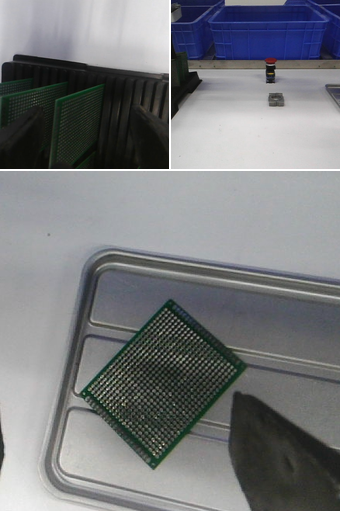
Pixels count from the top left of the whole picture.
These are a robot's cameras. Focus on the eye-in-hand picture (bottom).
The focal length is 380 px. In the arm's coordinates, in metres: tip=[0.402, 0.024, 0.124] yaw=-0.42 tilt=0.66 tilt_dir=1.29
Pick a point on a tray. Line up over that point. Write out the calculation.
Tray: at (72, 401)
Going straight down, the gripper lands at: (135, 431)
Offset right in the image ~ -0.035 m
Offset up in the image ~ 0.018 m
Image right, in the arm's axes = (cos(yaw), sin(yaw)) = (cos(-0.42), sin(-0.42)) = (0.913, -0.408)
Image up, in the arm's axes = (-sin(yaw), cos(yaw)) = (0.408, 0.913)
Move = offset right * image right + offset up * image up = -0.035 * (0.913, -0.408) + 0.018 * (0.408, 0.913) = (-0.025, 0.031) m
Target = tip + move = (0.402, 0.024) + (-0.025, 0.031) = (0.377, 0.055) m
Distance to move = sqrt((-0.025)**2 + 0.031**2) = 0.040 m
Lined up already (within 0.02 m)? 0.040 >= 0.02, so no
